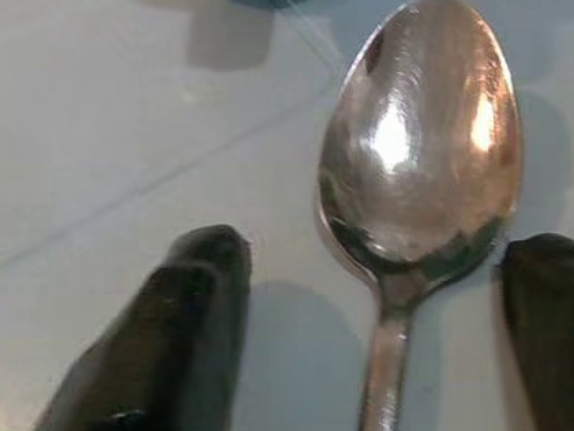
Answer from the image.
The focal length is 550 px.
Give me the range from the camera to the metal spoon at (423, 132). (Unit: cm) 11.1
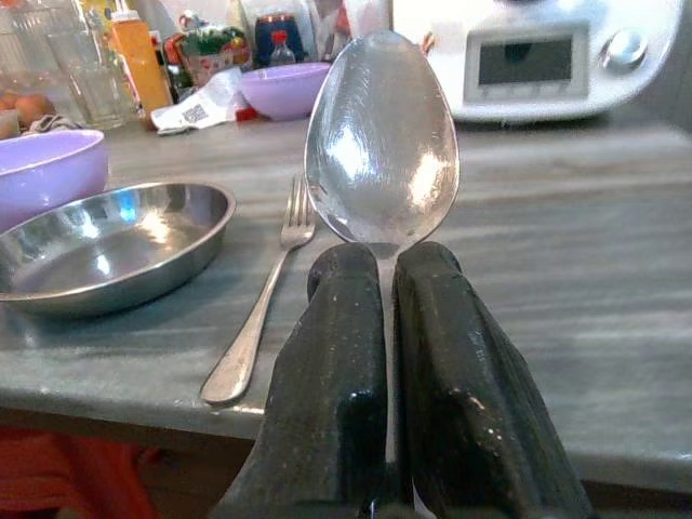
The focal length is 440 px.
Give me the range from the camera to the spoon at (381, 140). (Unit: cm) 12.6
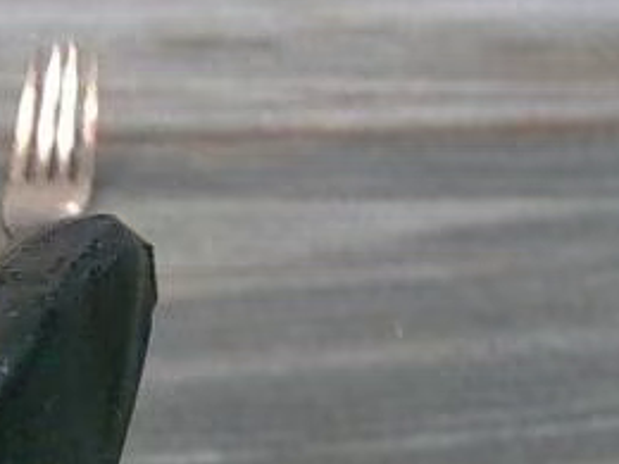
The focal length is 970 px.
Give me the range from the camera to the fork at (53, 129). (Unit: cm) 29.9
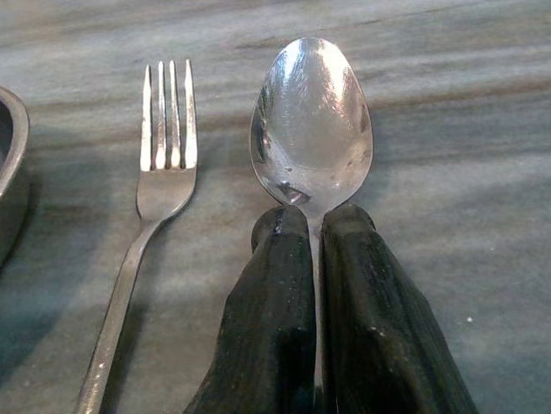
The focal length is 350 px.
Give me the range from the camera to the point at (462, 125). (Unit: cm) 12.5
